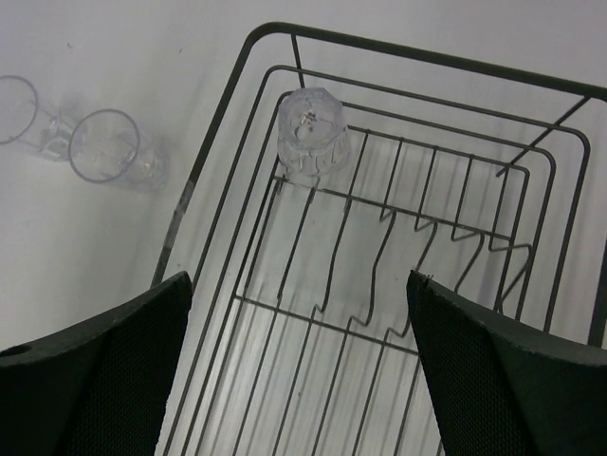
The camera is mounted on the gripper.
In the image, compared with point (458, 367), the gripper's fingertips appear higher.
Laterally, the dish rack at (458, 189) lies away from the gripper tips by 5.6 inches right.
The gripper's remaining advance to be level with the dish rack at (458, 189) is 6.3 inches.
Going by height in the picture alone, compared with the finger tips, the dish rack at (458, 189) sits higher.
